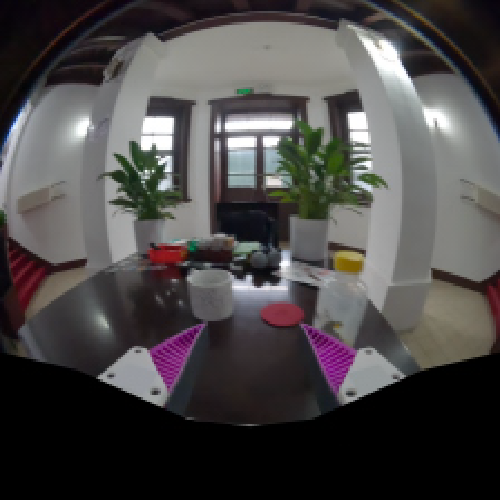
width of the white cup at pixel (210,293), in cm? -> About 8.2 centimeters.
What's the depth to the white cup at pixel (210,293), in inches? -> About 13.5 inches.
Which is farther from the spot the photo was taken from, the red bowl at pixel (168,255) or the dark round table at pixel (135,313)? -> The red bowl.
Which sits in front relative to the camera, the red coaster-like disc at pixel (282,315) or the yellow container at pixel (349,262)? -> The yellow container.
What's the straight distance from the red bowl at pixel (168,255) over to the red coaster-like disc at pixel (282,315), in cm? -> About 47.1 centimeters.
